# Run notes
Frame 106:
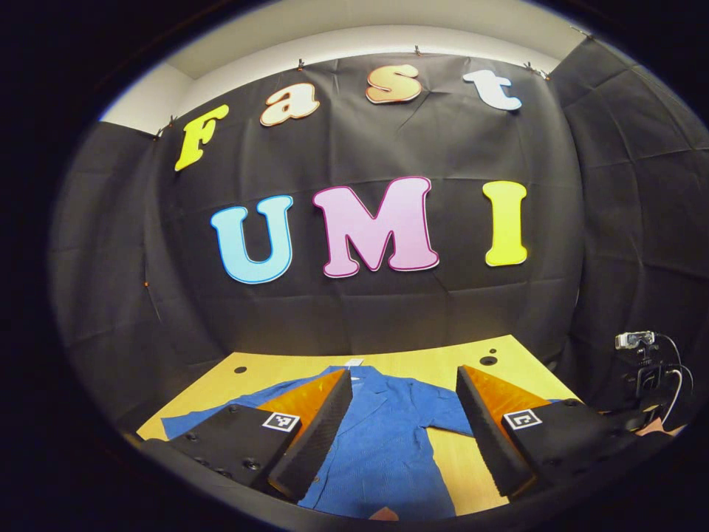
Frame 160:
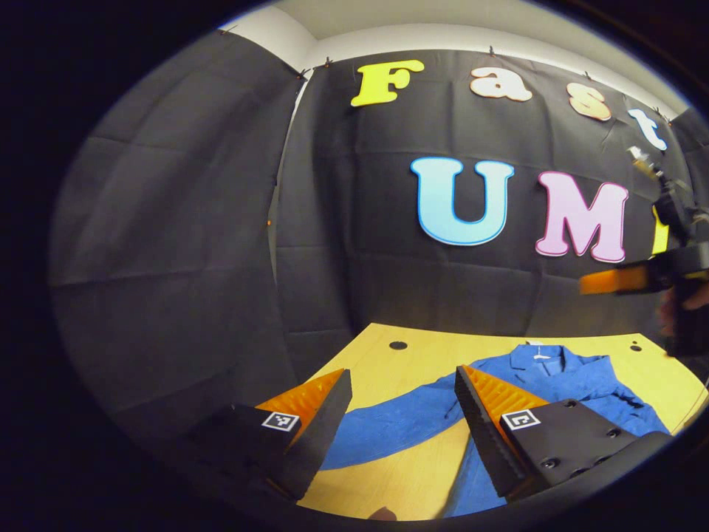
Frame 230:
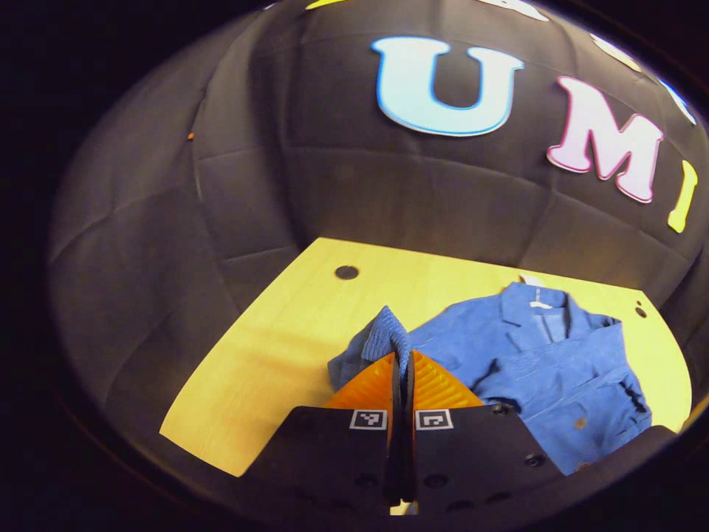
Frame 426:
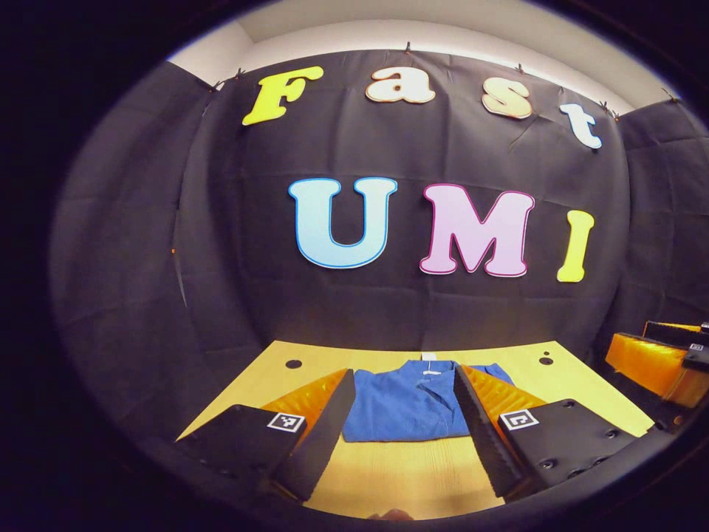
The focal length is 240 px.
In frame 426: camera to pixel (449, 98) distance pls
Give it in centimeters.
56.8 centimeters
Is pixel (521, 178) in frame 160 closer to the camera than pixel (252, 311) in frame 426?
yes
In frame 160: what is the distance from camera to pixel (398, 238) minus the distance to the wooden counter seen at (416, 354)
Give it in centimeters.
17.2 centimeters
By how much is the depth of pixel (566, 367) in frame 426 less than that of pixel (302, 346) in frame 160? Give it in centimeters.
46.0 centimeters
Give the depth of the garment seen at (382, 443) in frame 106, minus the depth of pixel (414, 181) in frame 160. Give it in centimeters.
-37.6 centimeters
